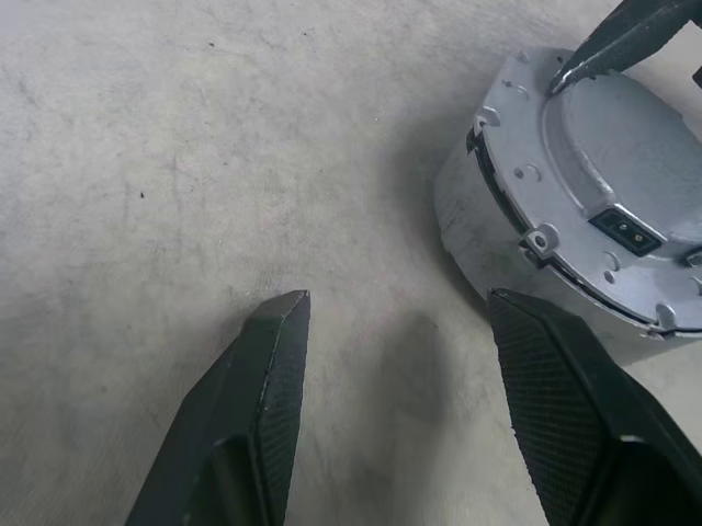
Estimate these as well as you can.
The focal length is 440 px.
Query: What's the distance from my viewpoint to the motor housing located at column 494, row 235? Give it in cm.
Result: 8.8 cm
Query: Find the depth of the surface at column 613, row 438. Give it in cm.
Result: 5.5 cm
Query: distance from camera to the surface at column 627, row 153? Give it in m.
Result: 0.097 m
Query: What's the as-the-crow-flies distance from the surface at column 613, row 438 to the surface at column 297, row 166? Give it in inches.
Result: 3.4 in
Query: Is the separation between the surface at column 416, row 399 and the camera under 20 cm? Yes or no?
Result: Yes
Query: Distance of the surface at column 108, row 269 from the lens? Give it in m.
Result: 0.084 m
